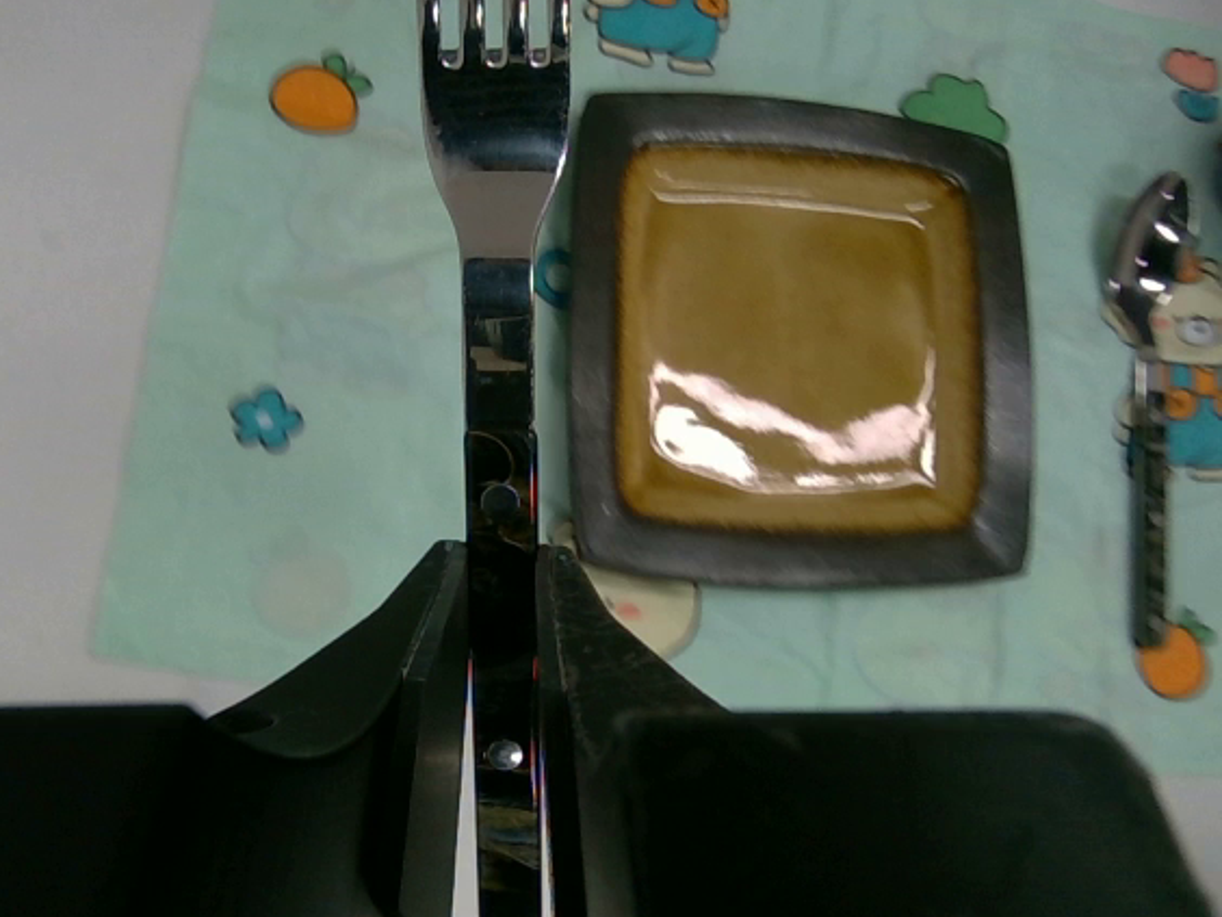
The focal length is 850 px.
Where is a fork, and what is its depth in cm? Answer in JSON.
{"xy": [497, 102], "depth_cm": 13.2}
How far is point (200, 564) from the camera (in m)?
0.32
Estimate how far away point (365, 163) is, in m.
0.35
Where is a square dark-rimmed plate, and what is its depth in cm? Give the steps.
Pixel: (800, 330)
Opposite edges: (798, 586), (804, 105)
Size in the image = sqrt((804 - 798)^2 + (586 - 105)^2) = 481 px
Actual size: about 19.9 cm
Distance from the camera = focal length * actual size / size in the image = 850 * 19.9 / 481 = 35.2 cm
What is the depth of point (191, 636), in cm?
31.8
